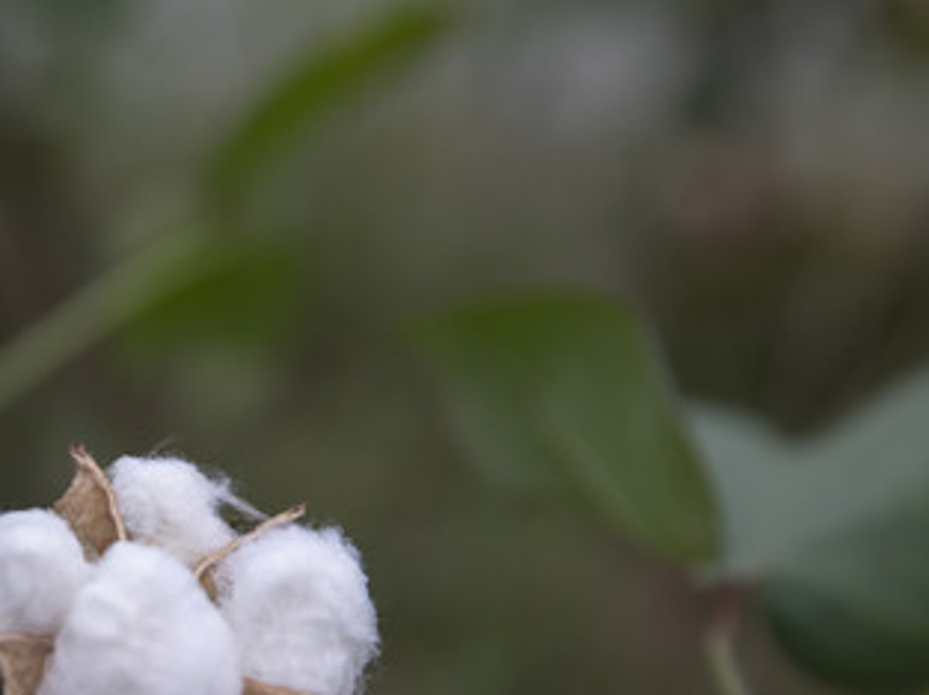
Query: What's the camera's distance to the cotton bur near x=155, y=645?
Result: 28.9cm or so.
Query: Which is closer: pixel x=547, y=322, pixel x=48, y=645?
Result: Pixel x=48, y=645 sits closer.
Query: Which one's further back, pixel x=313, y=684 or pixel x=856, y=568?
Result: Pixel x=856, y=568 lies farther out.
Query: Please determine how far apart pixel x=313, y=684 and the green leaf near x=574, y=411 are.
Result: 13.6cm
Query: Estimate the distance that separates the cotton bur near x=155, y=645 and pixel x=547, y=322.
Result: Just about 16.3cm.
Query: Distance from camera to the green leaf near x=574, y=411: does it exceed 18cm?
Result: yes
